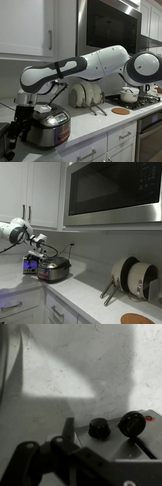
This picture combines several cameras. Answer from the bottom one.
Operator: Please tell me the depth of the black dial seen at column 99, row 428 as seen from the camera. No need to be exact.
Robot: Approx. 21 cm.
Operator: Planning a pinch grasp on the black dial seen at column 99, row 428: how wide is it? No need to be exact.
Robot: Approx. 3 cm.
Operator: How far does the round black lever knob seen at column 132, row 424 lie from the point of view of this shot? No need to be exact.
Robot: Approx. 19 cm.
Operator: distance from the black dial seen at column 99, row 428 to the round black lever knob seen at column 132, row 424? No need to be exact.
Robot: Approx. 4 cm.
